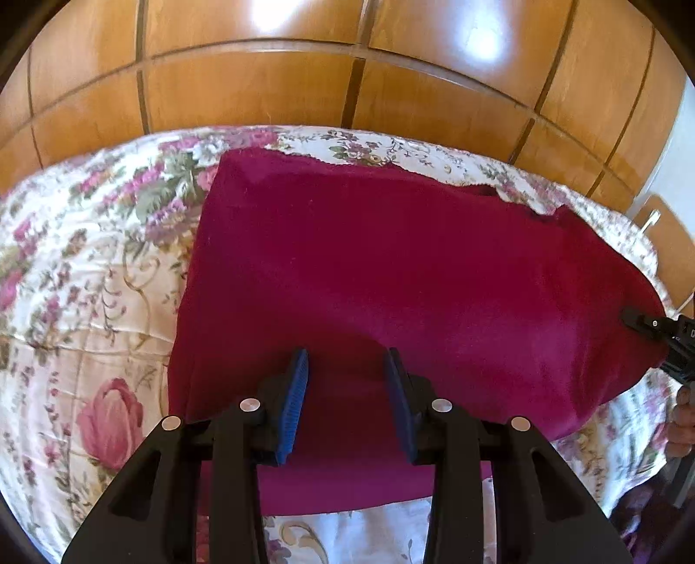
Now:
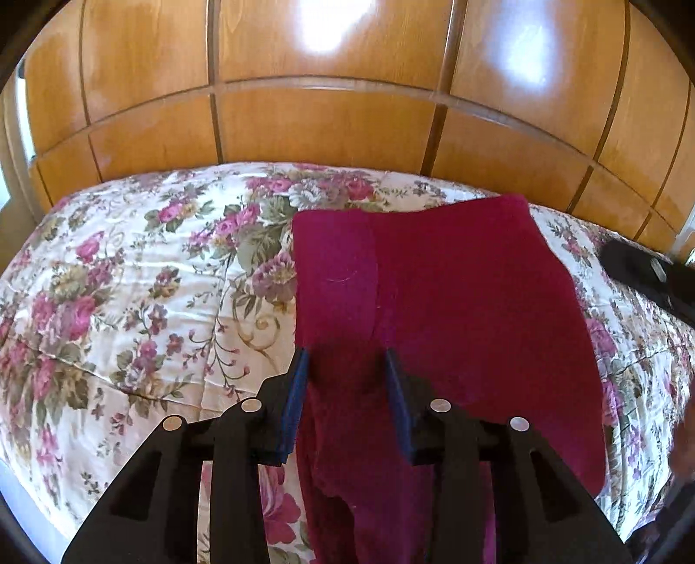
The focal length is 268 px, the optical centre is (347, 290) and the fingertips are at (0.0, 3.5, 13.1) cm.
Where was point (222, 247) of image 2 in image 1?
[125, 204]
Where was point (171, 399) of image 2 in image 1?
[62, 345]
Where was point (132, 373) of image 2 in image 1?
[39, 327]
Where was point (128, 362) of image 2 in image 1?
[37, 318]
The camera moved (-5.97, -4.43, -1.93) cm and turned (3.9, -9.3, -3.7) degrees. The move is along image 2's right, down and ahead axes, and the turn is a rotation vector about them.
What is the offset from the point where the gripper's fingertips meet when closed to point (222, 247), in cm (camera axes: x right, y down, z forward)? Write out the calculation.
Same point in image 1: (125, 204)
Lens distortion: too large to triangulate
Estimated depth ≈ 25.7 cm
Right of the camera ≈ -13.1 cm
Down from the camera ≈ -4.5 cm
From the fingertips = (right, down, depth) − fingertips = (-13.1, -4.5, 25.7) − (0.0, 3.5, 13.1) = (-13.1, -8.0, 12.6) cm
Would the fingertips close on that exact spot? no
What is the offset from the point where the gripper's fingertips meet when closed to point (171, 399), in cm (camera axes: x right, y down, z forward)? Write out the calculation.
Same point in image 1: (62, 345)
Lens distortion: too large to triangulate
Estimated depth ≈ 15.4 cm
Right of the camera ≈ -13.0 cm
Down from the camera ≈ 8.0 cm
From the fingertips = (right, down, depth) − fingertips = (-13.0, 8.0, 15.4) − (0.0, 3.5, 13.1) = (-13.0, 4.5, 2.3) cm
Would the fingertips close on that exact spot? no
